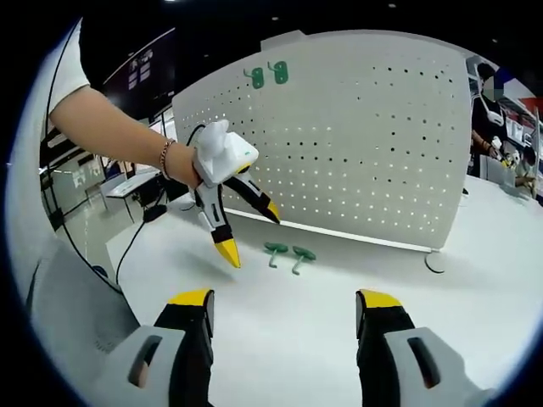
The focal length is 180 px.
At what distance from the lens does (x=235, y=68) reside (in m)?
0.279

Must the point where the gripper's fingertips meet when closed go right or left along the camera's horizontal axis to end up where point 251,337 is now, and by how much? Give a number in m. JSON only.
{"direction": "left", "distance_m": 0.049}

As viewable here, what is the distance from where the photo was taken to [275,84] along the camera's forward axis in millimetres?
266

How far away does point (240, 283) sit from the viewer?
263 millimetres

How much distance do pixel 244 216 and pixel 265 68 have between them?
35.1 centimetres

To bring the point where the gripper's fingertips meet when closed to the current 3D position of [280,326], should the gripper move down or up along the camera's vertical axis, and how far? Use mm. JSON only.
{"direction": "down", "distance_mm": 94}

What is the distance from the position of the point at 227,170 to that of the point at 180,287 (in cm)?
21.6

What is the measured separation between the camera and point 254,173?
1.255 ft

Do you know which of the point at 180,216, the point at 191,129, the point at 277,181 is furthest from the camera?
the point at 180,216

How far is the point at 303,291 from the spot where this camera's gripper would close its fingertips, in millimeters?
132

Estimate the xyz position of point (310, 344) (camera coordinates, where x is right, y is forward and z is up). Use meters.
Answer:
(0.032, 0.164, -0.160)

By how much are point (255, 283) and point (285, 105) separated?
0.992ft

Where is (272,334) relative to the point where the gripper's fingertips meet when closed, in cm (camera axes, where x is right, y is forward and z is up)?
(-2.3, 5.3, -10.0)

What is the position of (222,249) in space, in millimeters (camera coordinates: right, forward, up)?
(-86, 244, -60)

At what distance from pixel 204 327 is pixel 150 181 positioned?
77.3 centimetres

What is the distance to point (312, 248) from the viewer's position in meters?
0.326

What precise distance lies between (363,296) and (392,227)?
243 mm

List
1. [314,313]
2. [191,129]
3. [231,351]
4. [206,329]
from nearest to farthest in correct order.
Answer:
1. [206,329]
2. [231,351]
3. [314,313]
4. [191,129]

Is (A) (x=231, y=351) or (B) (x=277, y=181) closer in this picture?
(A) (x=231, y=351)

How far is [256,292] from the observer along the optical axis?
245 millimetres

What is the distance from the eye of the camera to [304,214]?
1.202ft

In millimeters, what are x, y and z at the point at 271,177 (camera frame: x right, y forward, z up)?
(-23, 365, 63)

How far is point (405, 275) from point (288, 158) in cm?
29.3

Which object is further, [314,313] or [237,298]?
[237,298]

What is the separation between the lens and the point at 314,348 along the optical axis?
0.159 meters

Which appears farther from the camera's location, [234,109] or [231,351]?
[234,109]

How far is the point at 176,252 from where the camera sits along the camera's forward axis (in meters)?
0.341
